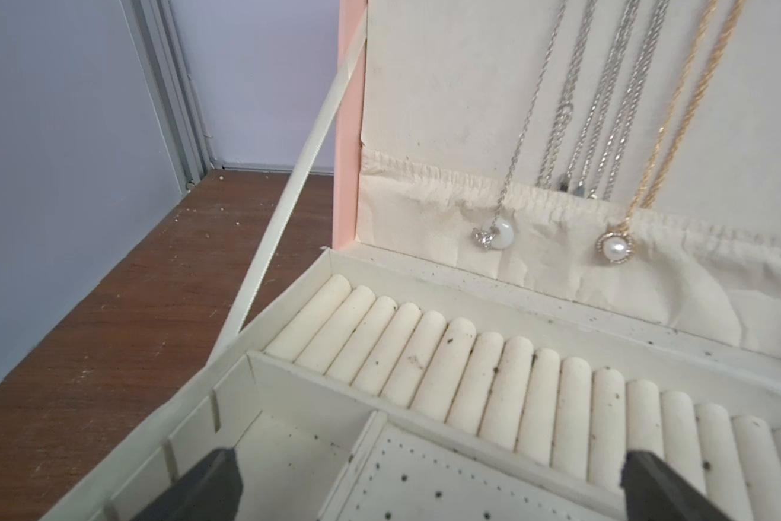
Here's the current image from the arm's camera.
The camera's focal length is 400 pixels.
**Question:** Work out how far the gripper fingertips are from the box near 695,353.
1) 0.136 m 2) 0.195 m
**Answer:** 1

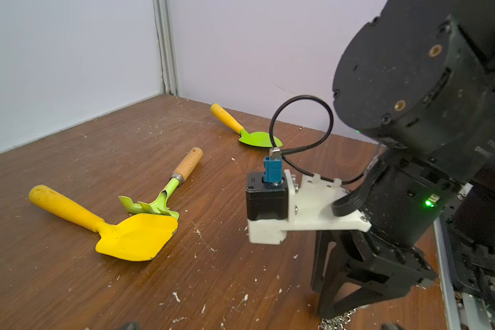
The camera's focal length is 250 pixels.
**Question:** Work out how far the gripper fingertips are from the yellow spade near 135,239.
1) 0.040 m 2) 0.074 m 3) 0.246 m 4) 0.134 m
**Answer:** 3

